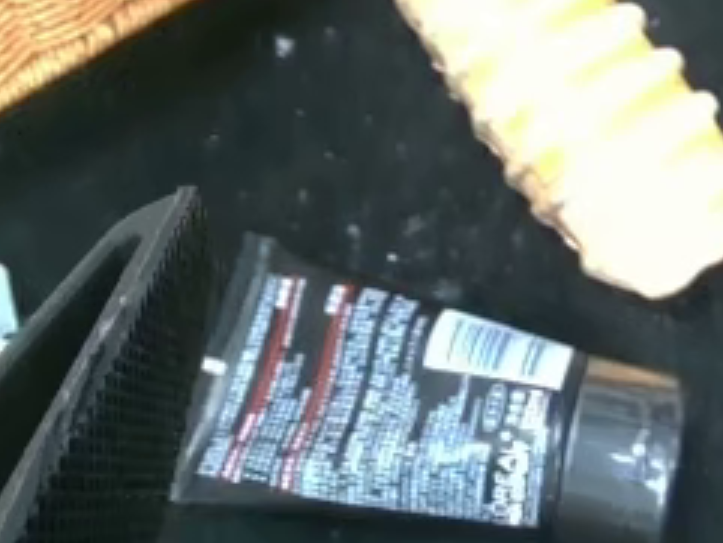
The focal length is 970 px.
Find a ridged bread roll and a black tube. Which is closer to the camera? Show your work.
Ridged bread roll: at (634, 178), depth ≈ 27.4 cm
Black tube: at (379, 406), depth ≈ 24.8 cm
Compare the depths: 24.8 < 27.4
Closer to the camera: black tube
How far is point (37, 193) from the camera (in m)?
0.276
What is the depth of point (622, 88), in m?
0.280
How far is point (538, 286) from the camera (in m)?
0.294
